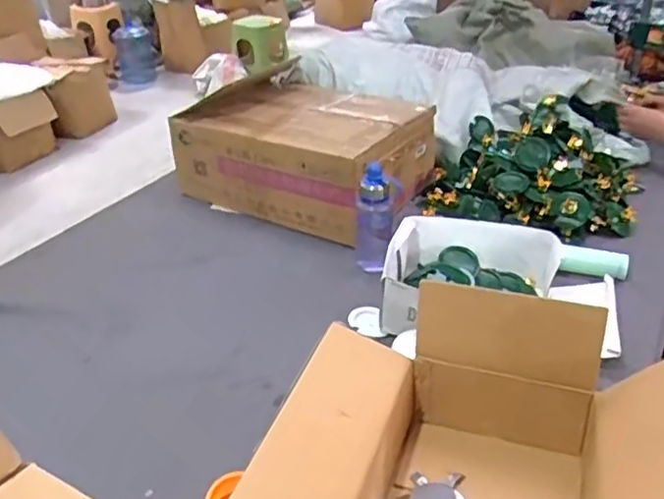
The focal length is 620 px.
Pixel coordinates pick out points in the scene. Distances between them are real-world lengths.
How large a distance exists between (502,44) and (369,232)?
1.201 metres

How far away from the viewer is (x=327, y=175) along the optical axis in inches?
51.44

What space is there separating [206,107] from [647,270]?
1.055 meters

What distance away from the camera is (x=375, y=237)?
1246 millimetres

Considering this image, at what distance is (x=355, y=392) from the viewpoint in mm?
781

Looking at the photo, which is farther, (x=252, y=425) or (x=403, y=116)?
(x=403, y=116)

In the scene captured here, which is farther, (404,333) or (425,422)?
(404,333)

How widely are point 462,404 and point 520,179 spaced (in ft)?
2.154

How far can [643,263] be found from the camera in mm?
1238

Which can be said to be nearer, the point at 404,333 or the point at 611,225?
the point at 404,333

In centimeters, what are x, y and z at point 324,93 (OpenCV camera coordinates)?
(-2.1, -43.7, 175.3)

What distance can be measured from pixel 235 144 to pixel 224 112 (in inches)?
5.09

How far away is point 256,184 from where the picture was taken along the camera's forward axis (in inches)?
57.33

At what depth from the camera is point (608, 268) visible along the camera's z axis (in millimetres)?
1153

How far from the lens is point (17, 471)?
524 millimetres

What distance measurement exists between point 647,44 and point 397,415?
143.5 centimetres

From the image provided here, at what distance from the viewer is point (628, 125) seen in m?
1.464

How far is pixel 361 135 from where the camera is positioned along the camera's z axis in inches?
52.69

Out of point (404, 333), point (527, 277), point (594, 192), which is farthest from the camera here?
point (594, 192)

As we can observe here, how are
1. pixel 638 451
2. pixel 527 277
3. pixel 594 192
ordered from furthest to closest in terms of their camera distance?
pixel 594 192
pixel 527 277
pixel 638 451

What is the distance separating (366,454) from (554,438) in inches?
10.99

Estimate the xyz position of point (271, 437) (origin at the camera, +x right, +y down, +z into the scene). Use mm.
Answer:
(-65, 203, 674)

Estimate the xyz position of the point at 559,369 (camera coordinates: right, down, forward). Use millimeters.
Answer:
(288, 152, 791)
